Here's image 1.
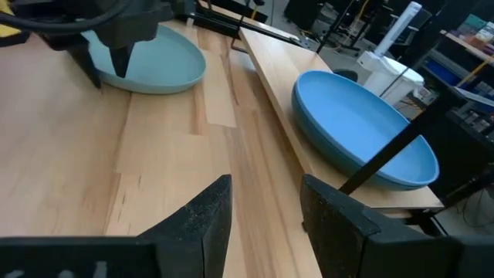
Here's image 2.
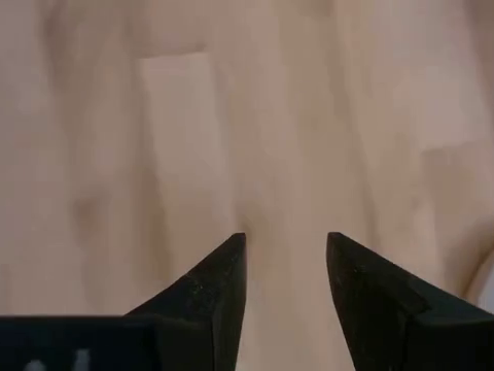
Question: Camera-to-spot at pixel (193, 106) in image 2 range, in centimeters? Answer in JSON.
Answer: {"estimate_cm": 20.7}

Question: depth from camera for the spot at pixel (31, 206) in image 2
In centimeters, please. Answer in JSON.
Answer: {"estimate_cm": 18.7}

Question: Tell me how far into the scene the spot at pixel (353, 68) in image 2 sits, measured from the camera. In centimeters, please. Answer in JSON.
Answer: {"estimate_cm": 22.9}

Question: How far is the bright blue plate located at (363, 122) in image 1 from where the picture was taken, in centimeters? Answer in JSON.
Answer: {"estimate_cm": 36.6}

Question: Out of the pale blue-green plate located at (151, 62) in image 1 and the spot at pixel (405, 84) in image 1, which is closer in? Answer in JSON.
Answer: {"estimate": "pale blue-green plate located at (151, 62) in image 1"}

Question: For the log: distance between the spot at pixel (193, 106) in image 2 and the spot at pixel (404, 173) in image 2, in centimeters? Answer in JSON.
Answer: {"estimate_cm": 15.0}

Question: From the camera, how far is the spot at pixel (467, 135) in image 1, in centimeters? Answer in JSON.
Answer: {"estimate_cm": 164.1}

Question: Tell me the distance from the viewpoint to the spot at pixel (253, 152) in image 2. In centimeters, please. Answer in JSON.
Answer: {"estimate_cm": 21.2}

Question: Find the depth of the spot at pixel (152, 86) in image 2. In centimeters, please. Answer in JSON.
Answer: {"estimate_cm": 20.4}

